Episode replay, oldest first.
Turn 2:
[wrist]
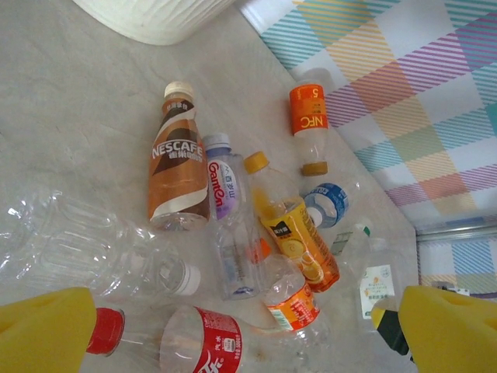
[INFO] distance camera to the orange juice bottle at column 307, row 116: 50.0 cm
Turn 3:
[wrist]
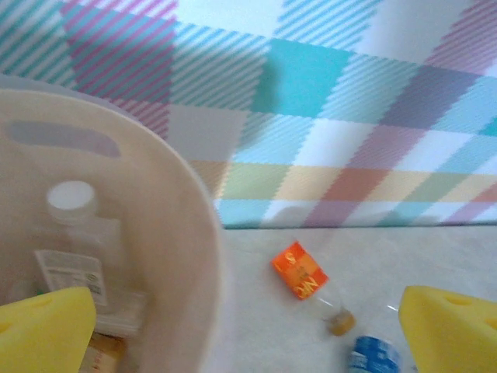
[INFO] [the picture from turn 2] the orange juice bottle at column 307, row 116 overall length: 15.6 cm
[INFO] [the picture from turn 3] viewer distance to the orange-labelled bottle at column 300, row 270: 46.2 cm
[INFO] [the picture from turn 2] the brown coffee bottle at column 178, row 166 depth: 27.6 cm
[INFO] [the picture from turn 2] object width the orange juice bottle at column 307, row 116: 6.0 cm
